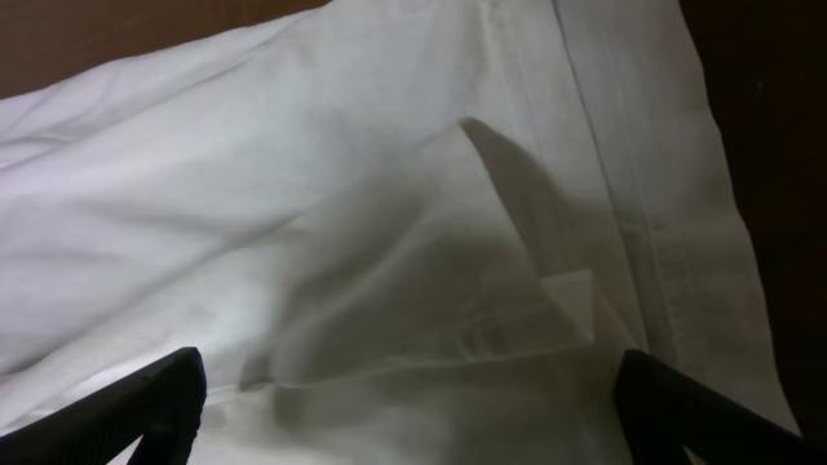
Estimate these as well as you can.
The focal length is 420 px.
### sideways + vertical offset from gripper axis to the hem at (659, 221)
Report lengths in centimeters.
6.1 centimeters right, 3.1 centimeters up.

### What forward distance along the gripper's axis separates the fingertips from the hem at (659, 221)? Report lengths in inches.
0.9 inches.

